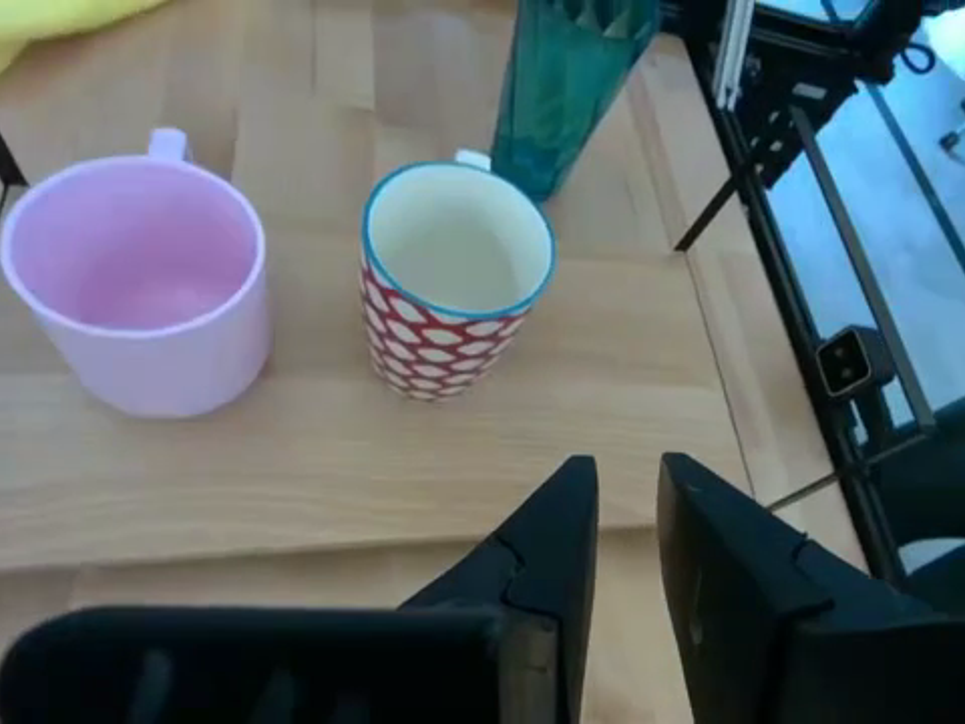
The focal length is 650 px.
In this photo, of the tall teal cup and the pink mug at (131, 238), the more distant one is the tall teal cup.
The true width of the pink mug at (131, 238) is 0.09 metres.
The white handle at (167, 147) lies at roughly 0.28 metres from the camera.
